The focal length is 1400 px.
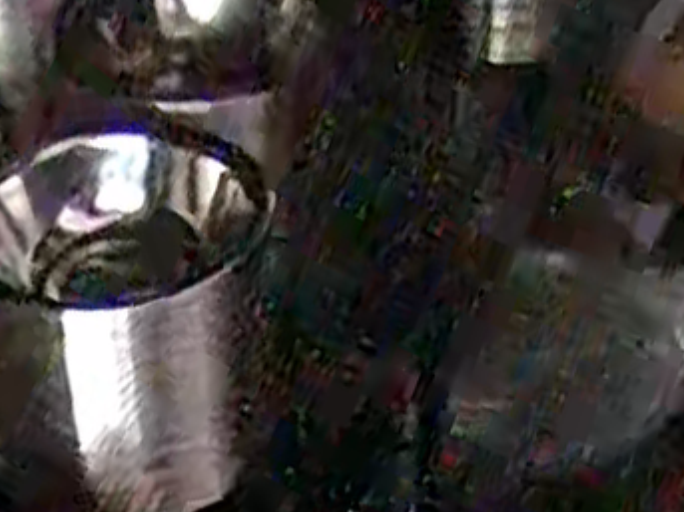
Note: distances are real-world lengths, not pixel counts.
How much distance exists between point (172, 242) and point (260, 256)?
0.04 meters

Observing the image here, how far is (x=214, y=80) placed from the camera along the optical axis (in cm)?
64.2

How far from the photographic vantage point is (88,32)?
66.7cm

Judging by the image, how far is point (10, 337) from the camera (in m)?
0.52

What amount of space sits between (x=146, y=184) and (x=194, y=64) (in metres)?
0.12

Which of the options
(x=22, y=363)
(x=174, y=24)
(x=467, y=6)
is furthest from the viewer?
(x=174, y=24)

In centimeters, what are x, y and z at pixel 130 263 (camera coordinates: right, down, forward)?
(-8.2, 0.3, 54.9)

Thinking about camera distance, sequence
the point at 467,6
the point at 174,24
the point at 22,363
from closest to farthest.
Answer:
the point at 467,6
the point at 22,363
the point at 174,24

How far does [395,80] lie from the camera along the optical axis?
534 mm

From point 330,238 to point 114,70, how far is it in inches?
5.99

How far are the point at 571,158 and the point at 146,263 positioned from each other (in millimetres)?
191

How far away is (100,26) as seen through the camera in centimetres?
66.5

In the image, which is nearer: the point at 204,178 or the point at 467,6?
the point at 467,6

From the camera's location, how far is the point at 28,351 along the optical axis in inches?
20.34

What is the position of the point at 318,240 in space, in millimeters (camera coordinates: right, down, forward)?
(-10, -7, 580)

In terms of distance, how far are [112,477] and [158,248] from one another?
90mm

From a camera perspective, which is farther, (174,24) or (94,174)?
(174,24)

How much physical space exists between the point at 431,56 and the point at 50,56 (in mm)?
246

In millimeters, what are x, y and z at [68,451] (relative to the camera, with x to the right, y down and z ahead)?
(-104, 75, 540)

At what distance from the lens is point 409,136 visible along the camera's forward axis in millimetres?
555

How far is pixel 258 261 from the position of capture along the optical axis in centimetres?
55.1

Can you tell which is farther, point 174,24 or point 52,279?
point 174,24

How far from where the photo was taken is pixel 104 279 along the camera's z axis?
1.800ft
